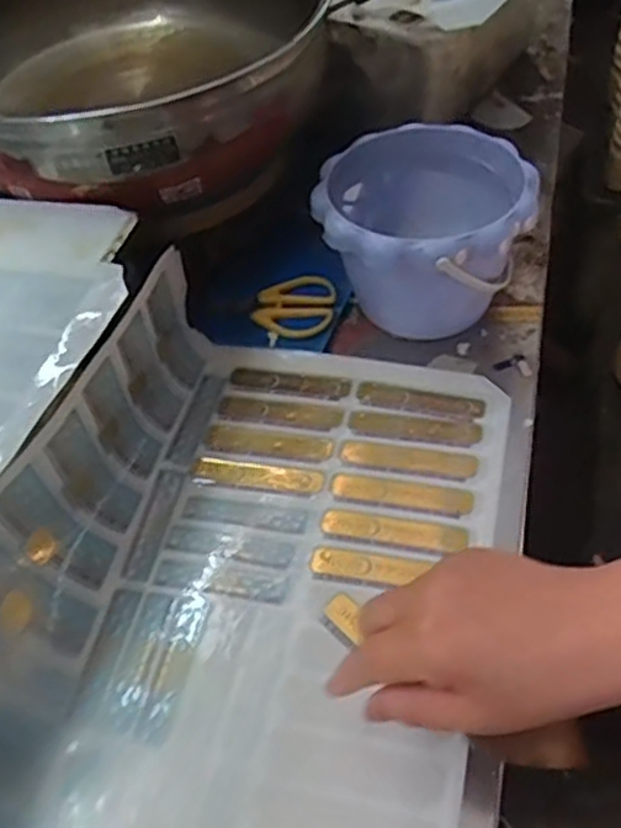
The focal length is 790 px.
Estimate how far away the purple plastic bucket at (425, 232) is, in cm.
60.3
